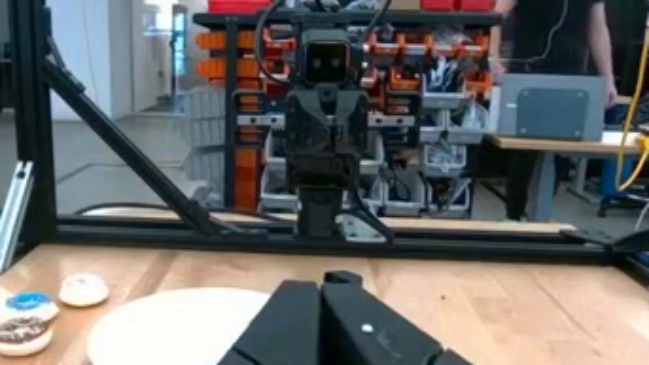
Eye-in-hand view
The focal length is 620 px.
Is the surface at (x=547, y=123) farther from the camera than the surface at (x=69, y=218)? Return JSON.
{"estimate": true}
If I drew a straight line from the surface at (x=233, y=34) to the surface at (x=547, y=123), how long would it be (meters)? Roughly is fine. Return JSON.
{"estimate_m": 1.2}
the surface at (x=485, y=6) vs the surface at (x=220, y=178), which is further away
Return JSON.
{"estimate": "surface at (x=220, y=178)"}
